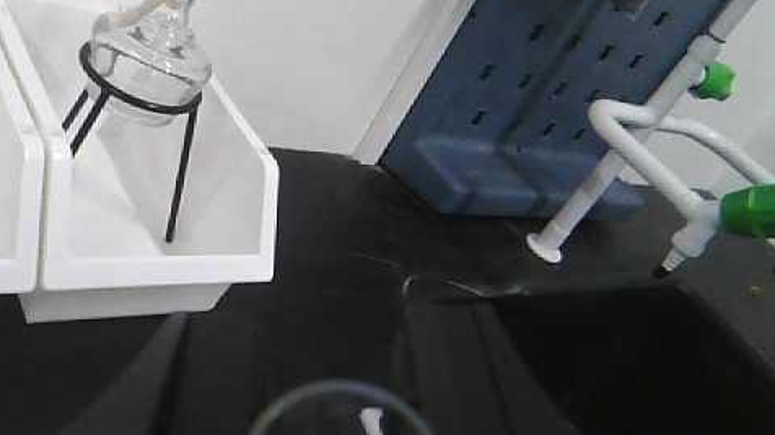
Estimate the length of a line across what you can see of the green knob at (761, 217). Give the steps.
Physical size ~ 4.1 cm
Opposite edges: (761, 184), (761, 237)
Apparent size = 237 - 184 = 53 px
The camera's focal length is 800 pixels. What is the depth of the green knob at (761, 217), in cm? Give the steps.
Depth = focal length * physical size / apparent size = 800 * 4.1 / 53 = 61.9 cm
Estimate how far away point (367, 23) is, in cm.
76.5
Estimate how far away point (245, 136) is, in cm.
55.3
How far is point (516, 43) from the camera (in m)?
0.851
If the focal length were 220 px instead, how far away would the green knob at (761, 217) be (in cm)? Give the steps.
Depth = focal length * physical size / apparent size = 220 * 4.1 / 53 = 17.0 cm
